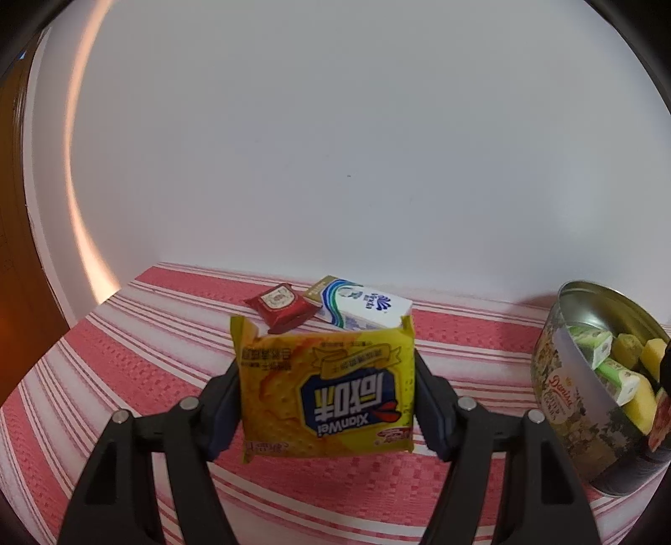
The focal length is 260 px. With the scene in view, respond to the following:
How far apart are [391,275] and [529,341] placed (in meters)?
0.20

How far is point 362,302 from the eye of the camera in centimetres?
26.2

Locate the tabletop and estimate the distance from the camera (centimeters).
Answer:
(167, 335), 25.4 centimeters

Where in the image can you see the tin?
[557, 369]

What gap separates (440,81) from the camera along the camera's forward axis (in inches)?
7.37

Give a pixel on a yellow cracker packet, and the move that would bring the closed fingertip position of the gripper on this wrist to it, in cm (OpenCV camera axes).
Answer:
(327, 387), offset (-0.1, 0.3, -4.2)

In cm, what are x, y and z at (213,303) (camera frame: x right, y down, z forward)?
(-15.4, 2.5, 31.2)

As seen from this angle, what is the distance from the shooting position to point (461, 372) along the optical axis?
0.686 ft

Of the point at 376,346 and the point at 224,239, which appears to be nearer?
the point at 376,346

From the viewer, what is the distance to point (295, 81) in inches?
8.66

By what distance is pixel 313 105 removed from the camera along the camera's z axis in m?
0.23

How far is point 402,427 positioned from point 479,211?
0.26m

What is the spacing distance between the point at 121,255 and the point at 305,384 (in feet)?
2.07

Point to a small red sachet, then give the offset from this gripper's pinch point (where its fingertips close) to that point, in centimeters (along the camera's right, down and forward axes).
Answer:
[285,308], offset (-4.6, -1.0, 13.0)

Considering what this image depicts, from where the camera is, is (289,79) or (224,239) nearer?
(289,79)

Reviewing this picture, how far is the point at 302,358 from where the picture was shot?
9.1 cm

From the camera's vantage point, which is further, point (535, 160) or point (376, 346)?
point (535, 160)

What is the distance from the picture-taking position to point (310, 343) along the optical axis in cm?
9.3

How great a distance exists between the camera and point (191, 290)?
341 millimetres

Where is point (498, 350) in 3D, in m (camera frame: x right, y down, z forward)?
(0.181, 0.072, 0.228)

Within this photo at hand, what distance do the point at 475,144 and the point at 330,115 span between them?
0.16m
